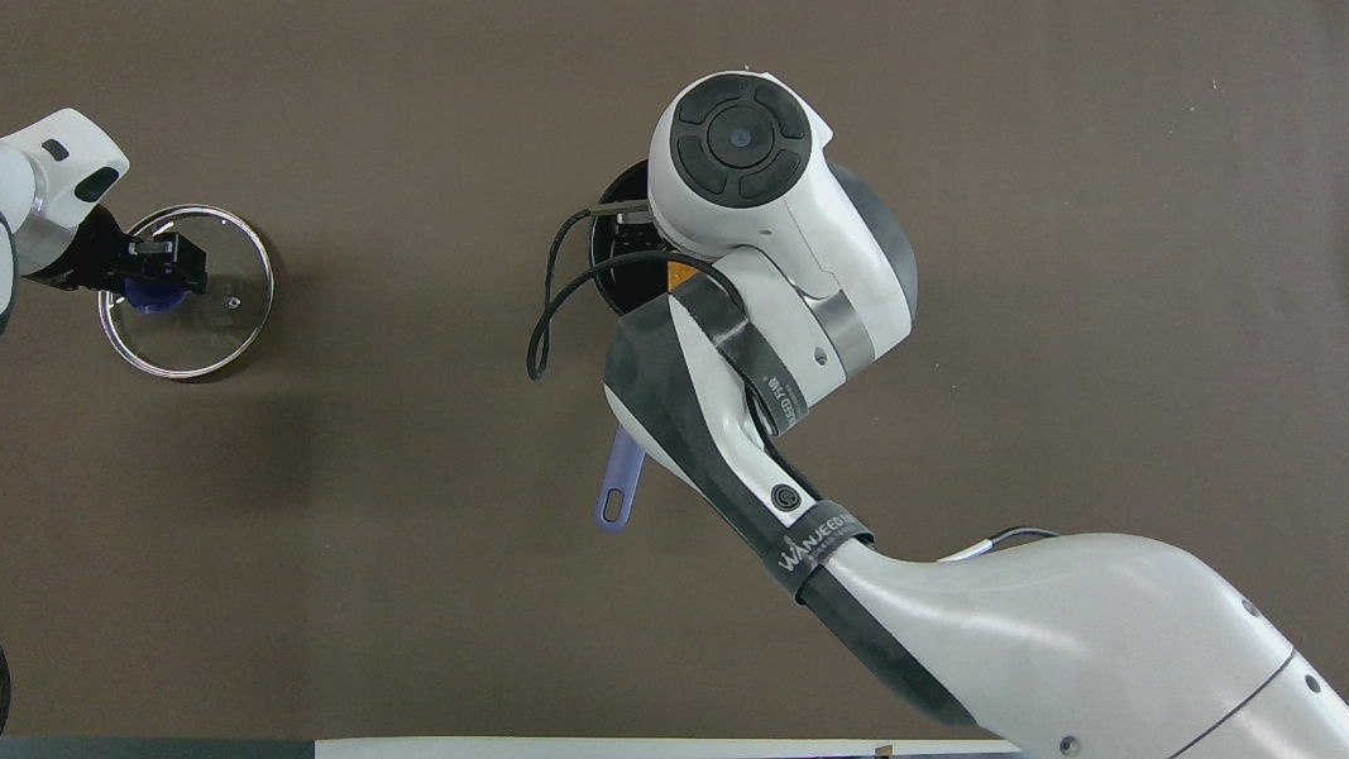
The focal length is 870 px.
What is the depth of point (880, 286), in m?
0.445
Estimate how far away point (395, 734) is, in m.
0.814
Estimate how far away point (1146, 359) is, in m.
0.848
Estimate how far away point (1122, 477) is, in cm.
83.9
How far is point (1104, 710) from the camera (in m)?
0.330
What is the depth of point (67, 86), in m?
0.886
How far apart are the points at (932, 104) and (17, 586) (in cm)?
100.2
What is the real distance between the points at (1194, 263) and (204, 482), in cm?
98.9
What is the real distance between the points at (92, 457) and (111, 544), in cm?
8.7
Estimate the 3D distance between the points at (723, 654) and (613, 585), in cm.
12.3
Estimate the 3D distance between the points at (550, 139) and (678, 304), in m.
0.475
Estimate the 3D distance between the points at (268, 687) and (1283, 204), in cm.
109.4
